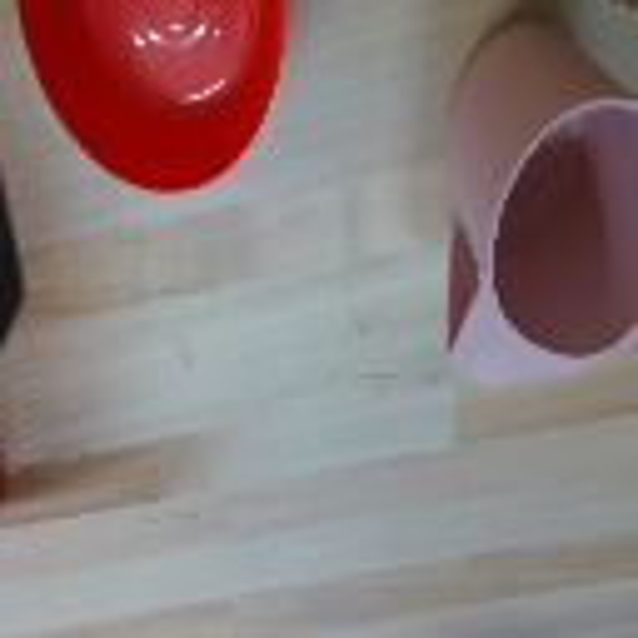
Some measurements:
[request] How far from the camera would you say the spot at pixel 211,565 is (m)? Round it. Answer in JSON.
[reply] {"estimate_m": 0.42}
[request] Next: the spot at pixel 471,560 or the pink cup near 545,236, which is closer to the camera? Answer in JSON.
[reply] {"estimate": "pink cup near 545,236"}
[request] So is the orange-red bowl near 161,87 further from the camera than 0.1 m, would you say? Answer in JSON.
[reply] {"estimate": true}
[request] I need to know which of the spot at pixel 441,476 and the spot at pixel 261,72 is farther from the camera. Answer in JSON.
[reply] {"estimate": "spot at pixel 441,476"}
[request] I'd like to know the distance between the spot at pixel 471,560 and the pink cup near 545,236. Answer in m. Round it. Answer in JSON.
[reply] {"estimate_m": 0.18}
[request] I'd like the distance from the camera to the spot at pixel 266,341. Answer in m. Round it. Answer in JSON.
[reply] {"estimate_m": 0.36}
